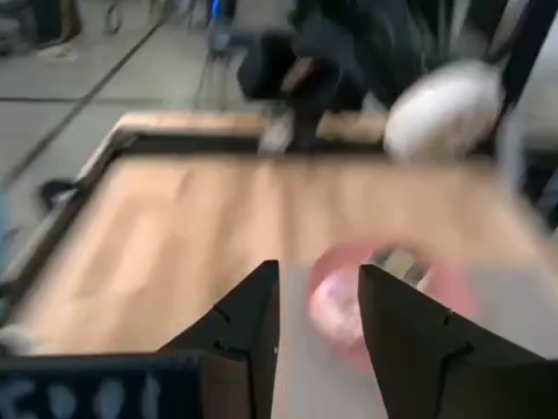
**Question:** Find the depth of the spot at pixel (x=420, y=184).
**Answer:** around 32.3 inches

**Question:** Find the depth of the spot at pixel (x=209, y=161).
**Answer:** around 36.9 inches

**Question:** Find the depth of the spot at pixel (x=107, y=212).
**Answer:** around 29.6 inches

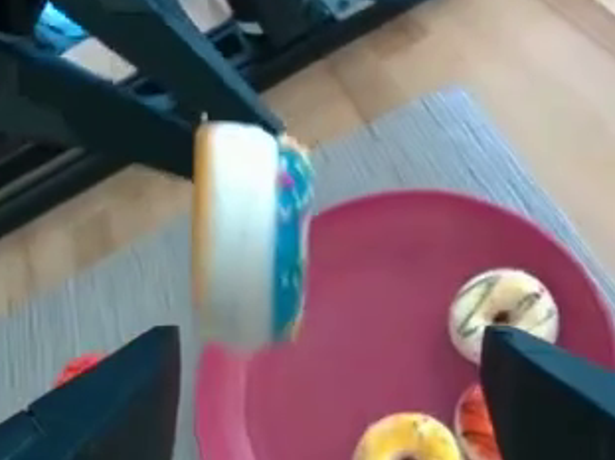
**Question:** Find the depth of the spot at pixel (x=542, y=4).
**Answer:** around 17.3 inches

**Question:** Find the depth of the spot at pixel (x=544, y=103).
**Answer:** around 15.4 inches

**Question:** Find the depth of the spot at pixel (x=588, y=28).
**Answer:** around 16.3 inches

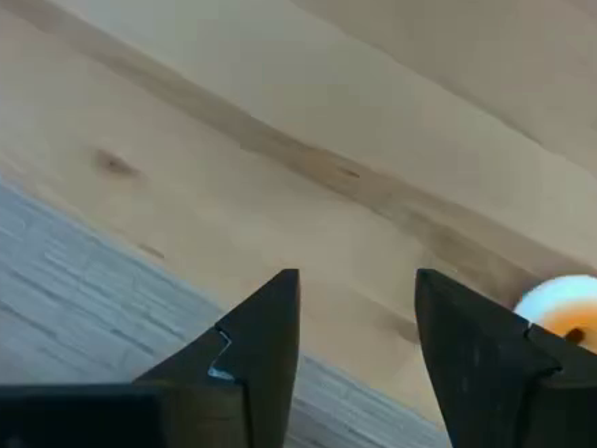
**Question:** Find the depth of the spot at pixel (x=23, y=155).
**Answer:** around 7.8 inches

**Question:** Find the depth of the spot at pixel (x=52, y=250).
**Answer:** around 8.3 inches

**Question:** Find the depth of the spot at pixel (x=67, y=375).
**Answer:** around 9.2 inches

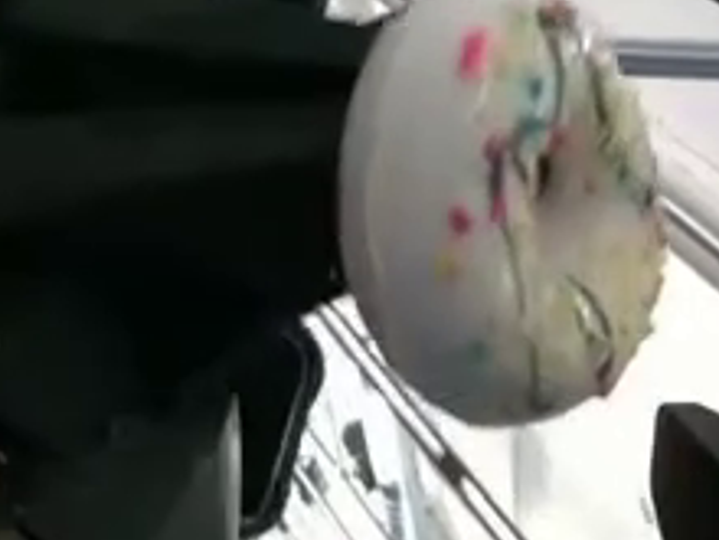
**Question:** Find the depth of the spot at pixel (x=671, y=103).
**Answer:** around 109.4 inches

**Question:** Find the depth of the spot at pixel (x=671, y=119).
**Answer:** around 110.3 inches

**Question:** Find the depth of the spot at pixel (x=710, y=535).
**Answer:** around 3.7 inches

